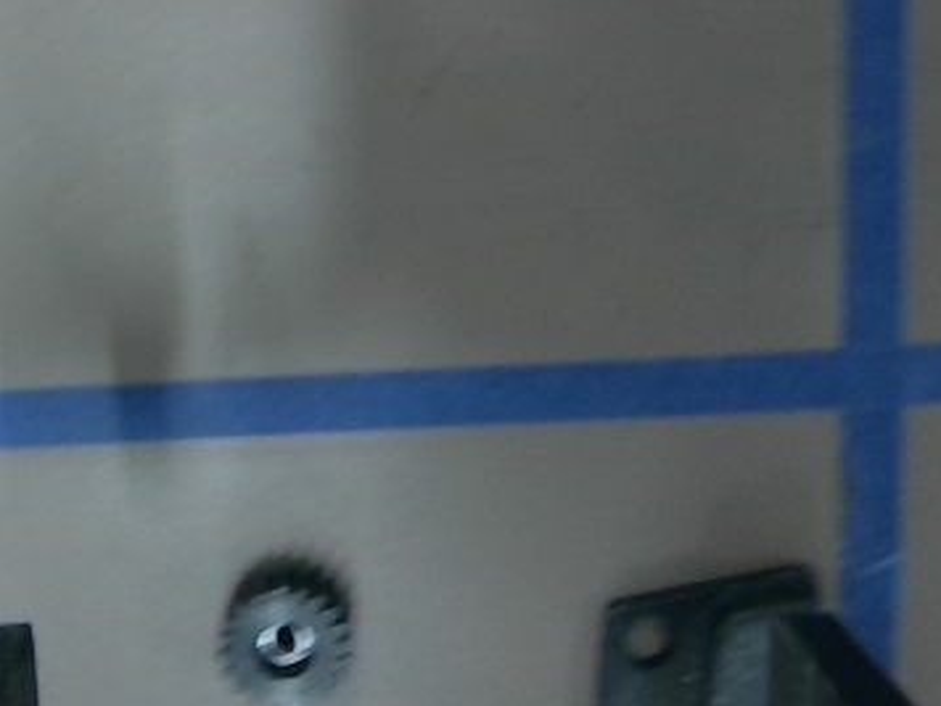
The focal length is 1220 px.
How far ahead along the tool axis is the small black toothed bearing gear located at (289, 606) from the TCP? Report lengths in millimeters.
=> 47 mm
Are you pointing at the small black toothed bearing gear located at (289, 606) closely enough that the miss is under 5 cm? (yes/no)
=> Yes
